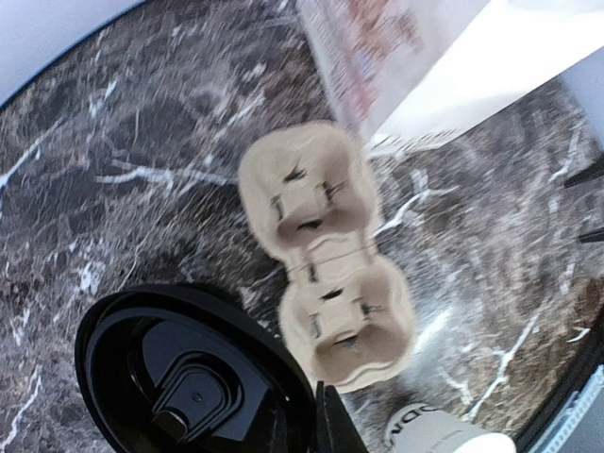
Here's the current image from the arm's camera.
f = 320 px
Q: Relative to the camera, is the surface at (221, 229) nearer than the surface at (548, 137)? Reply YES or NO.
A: YES
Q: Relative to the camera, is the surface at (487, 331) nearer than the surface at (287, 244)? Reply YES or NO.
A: NO
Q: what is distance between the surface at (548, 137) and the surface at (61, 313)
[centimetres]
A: 63.0 cm
